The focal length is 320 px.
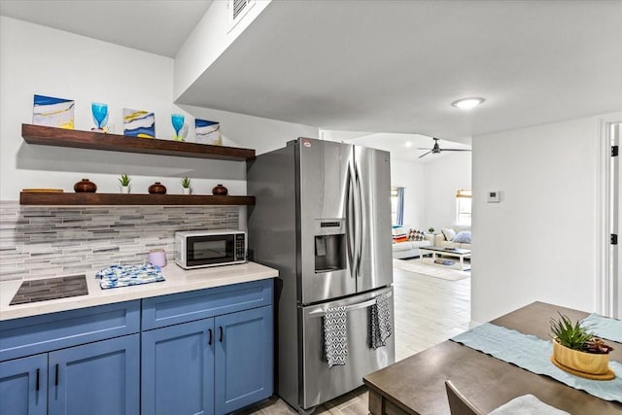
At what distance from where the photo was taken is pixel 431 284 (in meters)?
5.84

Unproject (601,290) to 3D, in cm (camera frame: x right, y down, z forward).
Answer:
(245, 70, 273)

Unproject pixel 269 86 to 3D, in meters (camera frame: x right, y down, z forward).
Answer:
(-0.27, -0.80, 2.12)

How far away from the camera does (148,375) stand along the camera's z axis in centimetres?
173

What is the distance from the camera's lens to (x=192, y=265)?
220 centimetres

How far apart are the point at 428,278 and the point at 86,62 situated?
6068mm

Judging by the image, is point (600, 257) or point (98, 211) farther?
point (600, 257)

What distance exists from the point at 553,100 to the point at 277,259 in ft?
7.58

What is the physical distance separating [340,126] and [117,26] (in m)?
2.00

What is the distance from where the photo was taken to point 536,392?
101 centimetres

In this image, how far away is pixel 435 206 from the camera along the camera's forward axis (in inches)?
413

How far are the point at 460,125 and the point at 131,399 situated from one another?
338cm

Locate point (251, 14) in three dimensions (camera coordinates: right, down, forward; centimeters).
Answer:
(-25, -81, 135)

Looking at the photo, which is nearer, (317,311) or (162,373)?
(162,373)

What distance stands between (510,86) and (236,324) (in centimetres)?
232

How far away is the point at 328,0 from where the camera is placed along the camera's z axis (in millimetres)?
1212

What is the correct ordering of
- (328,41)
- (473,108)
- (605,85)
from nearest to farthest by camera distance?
(328,41)
(605,85)
(473,108)

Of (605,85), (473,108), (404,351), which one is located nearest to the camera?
(605,85)

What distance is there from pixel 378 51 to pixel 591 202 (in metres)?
2.46

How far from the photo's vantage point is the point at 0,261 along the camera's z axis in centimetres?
185

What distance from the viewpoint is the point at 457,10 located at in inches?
50.1

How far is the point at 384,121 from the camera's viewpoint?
3.04 meters

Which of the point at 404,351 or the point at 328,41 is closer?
the point at 328,41
